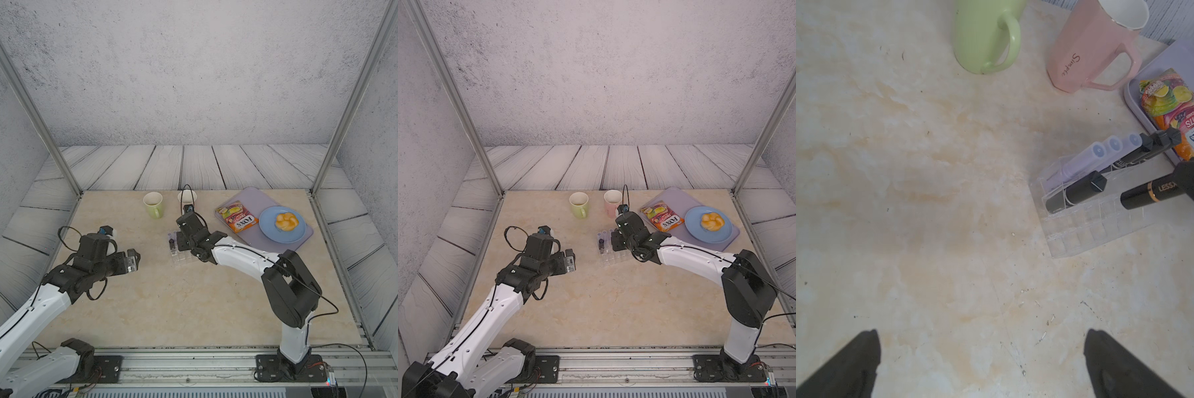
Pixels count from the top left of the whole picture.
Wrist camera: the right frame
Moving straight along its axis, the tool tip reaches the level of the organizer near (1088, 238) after 19 centimetres.
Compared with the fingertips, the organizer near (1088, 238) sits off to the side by 15 centimetres to the right.
